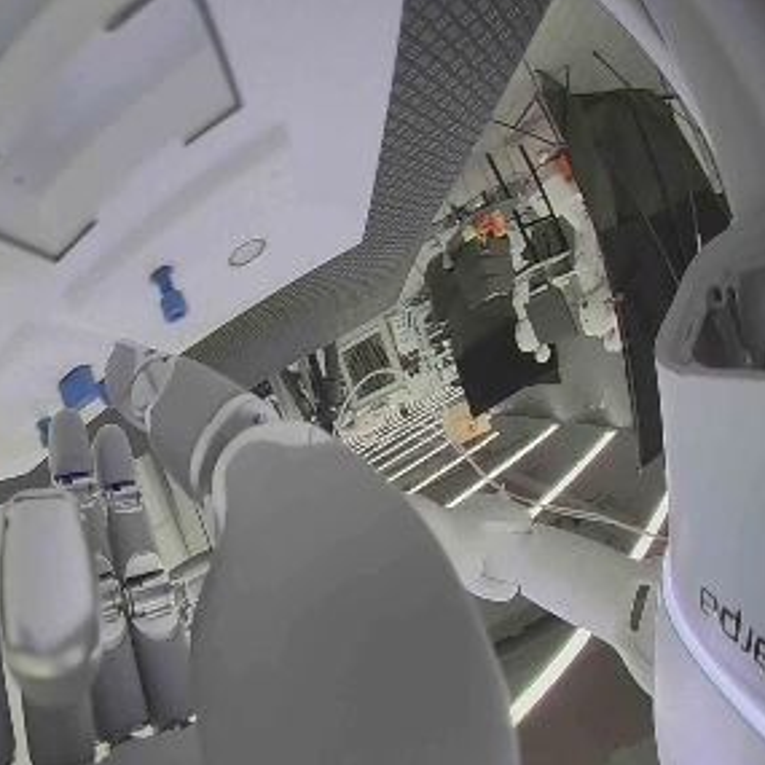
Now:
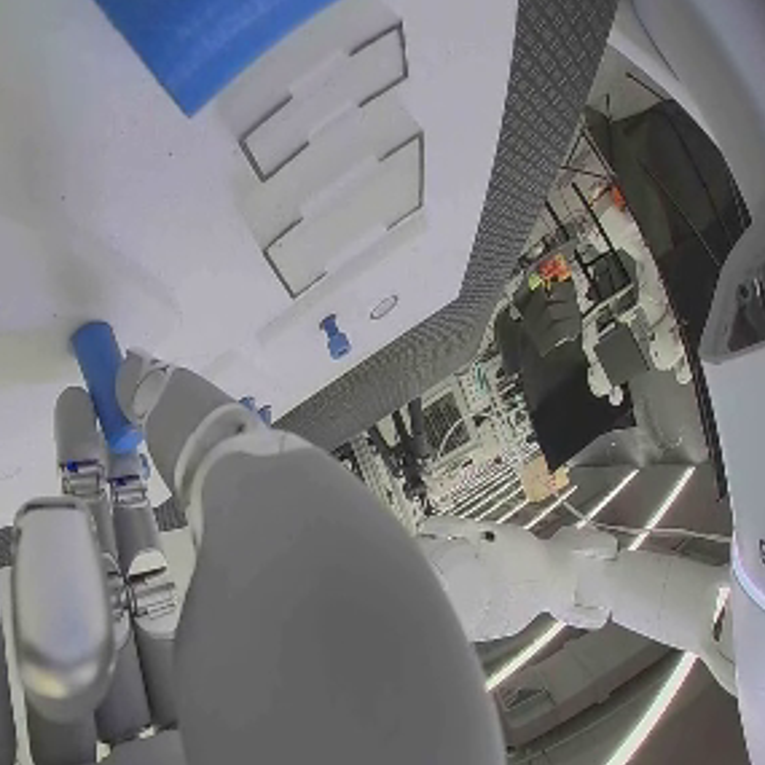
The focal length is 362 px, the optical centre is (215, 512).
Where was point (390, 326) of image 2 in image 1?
[263, 274]
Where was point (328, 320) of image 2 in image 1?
[160, 273]
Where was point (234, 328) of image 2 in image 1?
[21, 300]
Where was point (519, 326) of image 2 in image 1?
[451, 275]
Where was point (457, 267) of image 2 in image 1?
[353, 205]
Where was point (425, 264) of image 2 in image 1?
[300, 199]
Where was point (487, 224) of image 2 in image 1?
[392, 154]
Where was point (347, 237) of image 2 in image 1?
[116, 170]
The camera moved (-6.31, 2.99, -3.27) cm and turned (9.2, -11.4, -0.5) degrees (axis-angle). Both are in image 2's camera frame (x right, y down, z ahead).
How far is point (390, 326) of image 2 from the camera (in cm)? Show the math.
In image 1: (263, 274)
Lens distortion: too large to triangulate
Estimated depth ≈ 26.2 cm
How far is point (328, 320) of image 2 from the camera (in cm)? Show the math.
In image 1: (160, 273)
Lens distortion: too large to triangulate
Estimated depth ≈ 20.3 cm
